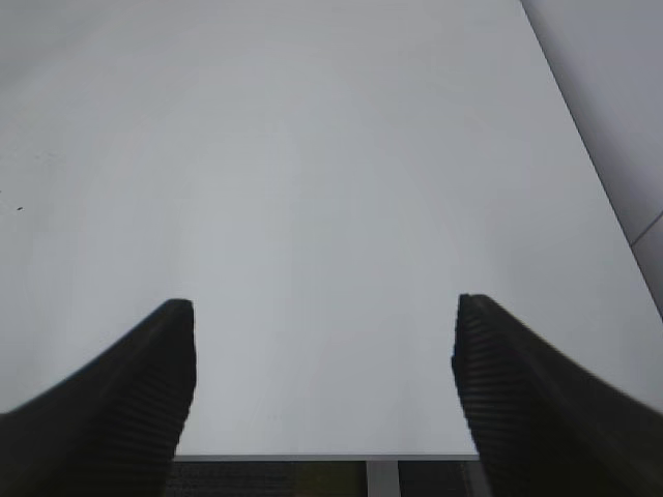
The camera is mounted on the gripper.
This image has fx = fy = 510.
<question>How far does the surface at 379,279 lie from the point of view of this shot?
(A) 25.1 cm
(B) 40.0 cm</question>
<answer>(B) 40.0 cm</answer>
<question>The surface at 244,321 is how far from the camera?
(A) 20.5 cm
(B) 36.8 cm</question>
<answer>(B) 36.8 cm</answer>
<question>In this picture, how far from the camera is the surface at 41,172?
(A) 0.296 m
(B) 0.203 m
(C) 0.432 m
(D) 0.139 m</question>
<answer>(C) 0.432 m</answer>
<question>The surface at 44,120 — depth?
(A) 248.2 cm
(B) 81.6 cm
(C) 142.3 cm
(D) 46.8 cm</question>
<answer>(D) 46.8 cm</answer>
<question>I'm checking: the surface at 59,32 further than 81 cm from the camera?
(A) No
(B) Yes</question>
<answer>(A) No</answer>
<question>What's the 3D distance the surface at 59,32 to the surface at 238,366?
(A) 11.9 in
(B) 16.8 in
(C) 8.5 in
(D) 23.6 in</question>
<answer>(B) 16.8 in</answer>
